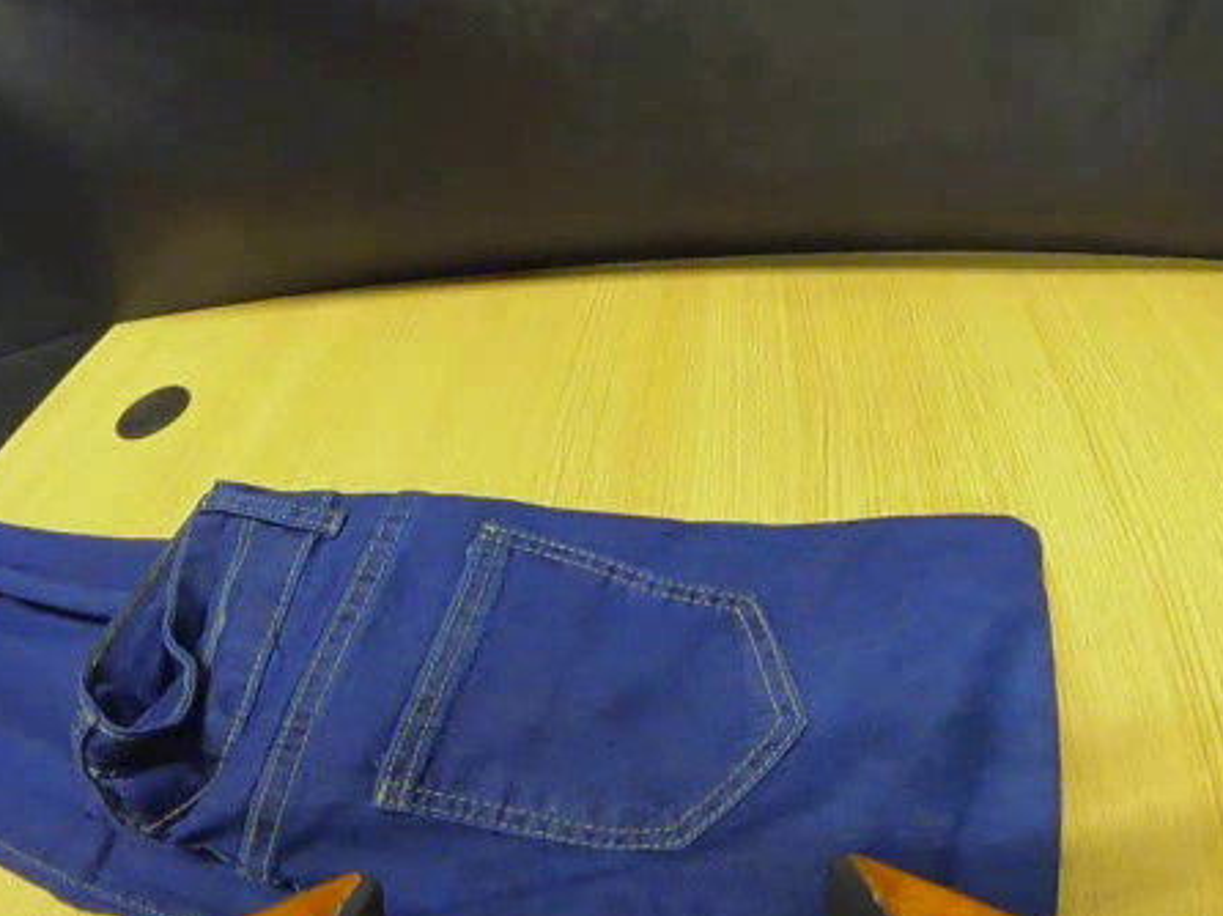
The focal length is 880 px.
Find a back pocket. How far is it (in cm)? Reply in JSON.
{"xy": [601, 719], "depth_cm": 28.3}
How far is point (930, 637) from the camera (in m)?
0.28
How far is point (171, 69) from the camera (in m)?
0.44
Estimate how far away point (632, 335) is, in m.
0.52
